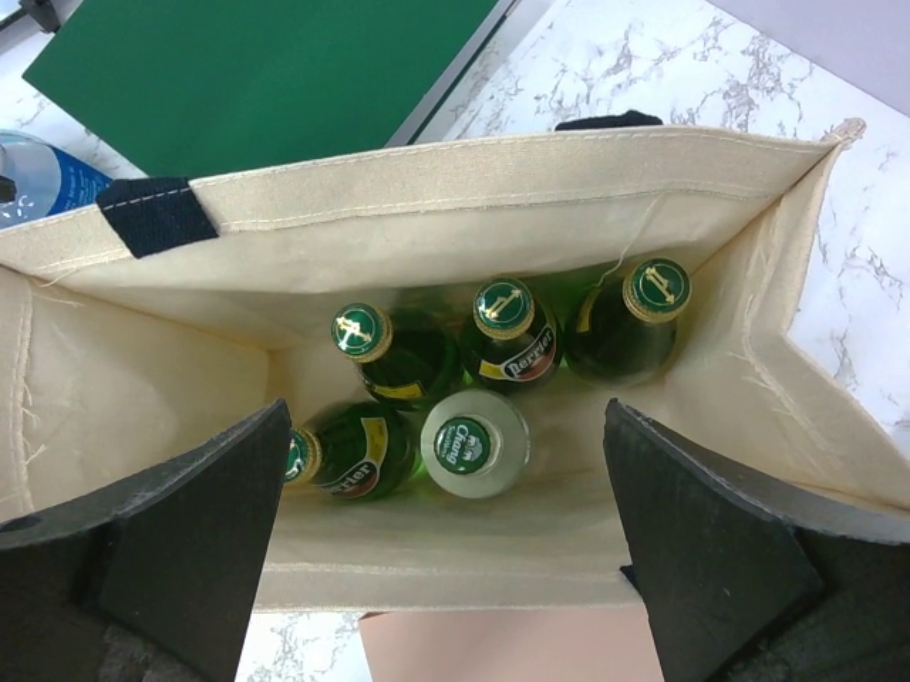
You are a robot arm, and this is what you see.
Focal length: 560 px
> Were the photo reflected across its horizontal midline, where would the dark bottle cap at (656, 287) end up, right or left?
right
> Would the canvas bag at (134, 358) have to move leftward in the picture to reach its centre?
no
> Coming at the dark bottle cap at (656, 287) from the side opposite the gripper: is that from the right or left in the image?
right
